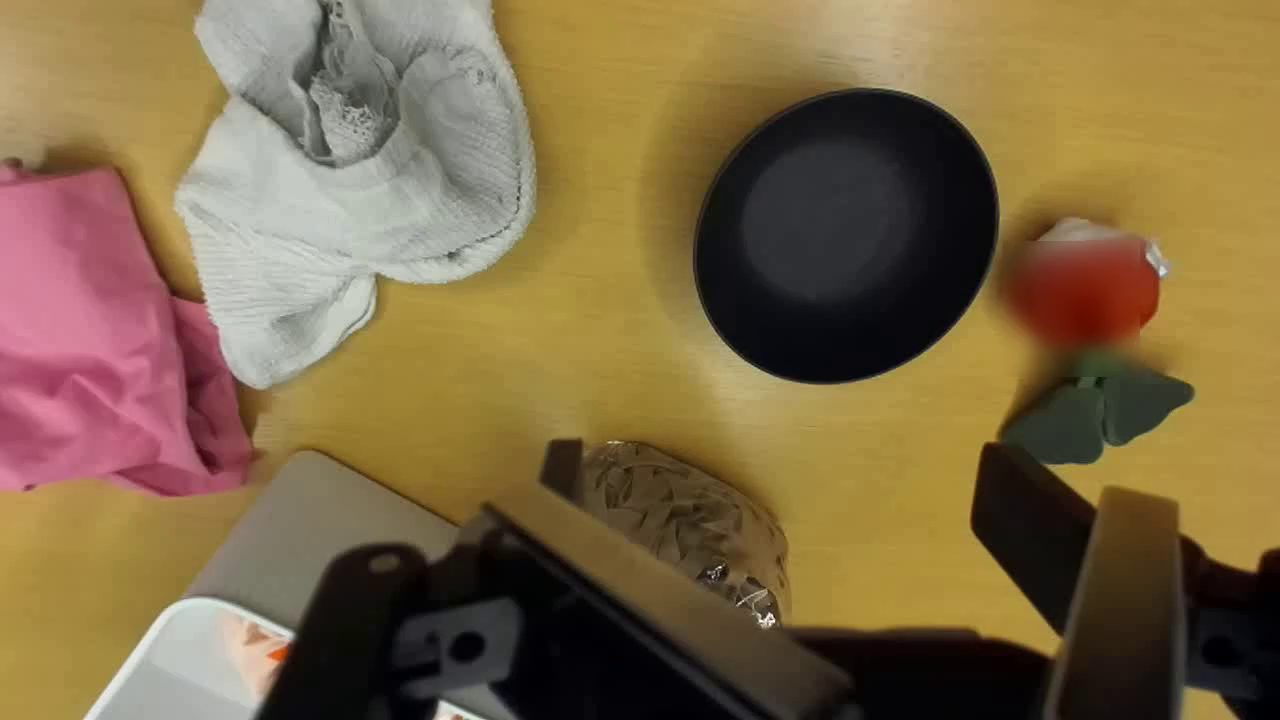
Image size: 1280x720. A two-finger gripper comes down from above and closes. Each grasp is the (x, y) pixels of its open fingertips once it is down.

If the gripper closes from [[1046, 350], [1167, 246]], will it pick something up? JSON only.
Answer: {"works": true}

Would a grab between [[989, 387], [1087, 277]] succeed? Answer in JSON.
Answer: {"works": false, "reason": "finger_hits_object"}

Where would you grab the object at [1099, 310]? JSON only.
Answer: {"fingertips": [[1048, 350], [1138, 224]]}

